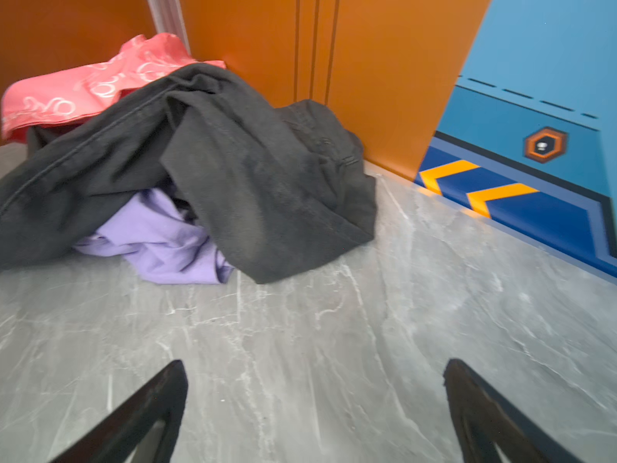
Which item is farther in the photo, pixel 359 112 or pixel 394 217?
pixel 359 112

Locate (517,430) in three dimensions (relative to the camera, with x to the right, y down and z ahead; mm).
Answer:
(50, 45, 62)

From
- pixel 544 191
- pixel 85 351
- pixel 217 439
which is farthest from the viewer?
pixel 544 191

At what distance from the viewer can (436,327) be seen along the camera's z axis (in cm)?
28.4

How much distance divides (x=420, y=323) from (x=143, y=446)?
10.66 inches

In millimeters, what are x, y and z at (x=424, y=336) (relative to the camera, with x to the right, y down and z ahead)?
(124, 105, 278)

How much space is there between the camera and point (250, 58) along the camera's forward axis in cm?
53.9

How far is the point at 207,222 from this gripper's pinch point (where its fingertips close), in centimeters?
18.0

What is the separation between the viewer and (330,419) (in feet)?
0.752

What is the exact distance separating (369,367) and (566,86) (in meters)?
0.374

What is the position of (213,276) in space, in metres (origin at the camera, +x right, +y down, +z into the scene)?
(-0.103, 0.046, 0.287)

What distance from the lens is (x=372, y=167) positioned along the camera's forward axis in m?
0.475

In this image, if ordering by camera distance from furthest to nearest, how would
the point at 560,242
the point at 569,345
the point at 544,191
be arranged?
1. the point at 560,242
2. the point at 544,191
3. the point at 569,345

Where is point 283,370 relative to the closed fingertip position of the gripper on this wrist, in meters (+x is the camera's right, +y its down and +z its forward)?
(-0.025, 0.075, 0.156)

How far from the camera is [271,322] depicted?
0.279 metres

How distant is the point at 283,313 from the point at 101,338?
0.576 ft

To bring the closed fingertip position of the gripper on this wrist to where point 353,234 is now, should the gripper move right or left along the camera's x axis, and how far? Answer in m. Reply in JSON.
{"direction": "right", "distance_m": 0.052}

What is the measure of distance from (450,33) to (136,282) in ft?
1.570

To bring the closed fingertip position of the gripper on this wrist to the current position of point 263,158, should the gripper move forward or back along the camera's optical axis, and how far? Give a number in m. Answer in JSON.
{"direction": "forward", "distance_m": 0.136}

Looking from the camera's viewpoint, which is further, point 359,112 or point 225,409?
point 359,112

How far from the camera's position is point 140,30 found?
0.569 m

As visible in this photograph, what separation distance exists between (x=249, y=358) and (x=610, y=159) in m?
0.470

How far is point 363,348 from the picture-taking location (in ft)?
0.874

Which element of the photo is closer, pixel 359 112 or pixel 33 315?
pixel 33 315

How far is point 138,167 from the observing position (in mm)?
267

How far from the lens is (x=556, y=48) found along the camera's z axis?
279 millimetres

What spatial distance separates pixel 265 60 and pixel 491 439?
1.975 ft
